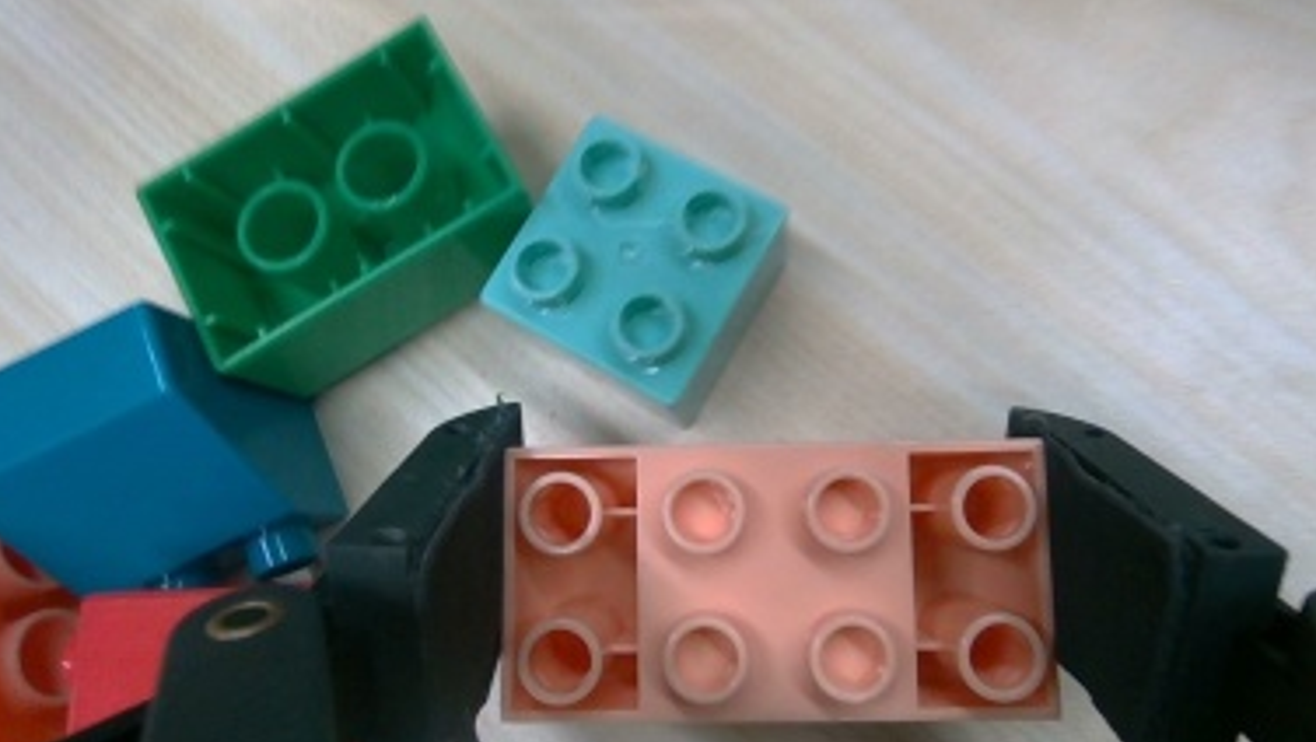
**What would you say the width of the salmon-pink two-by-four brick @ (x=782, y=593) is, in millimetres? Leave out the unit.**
28

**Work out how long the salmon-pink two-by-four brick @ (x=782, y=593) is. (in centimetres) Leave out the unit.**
5.9

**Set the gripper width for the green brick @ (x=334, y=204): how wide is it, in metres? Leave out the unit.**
0.046

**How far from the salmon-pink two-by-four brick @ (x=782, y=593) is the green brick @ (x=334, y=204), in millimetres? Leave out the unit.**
83

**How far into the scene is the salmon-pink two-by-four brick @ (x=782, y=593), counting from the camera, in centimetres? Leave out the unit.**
8.0

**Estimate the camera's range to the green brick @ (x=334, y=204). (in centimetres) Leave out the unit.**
10.8

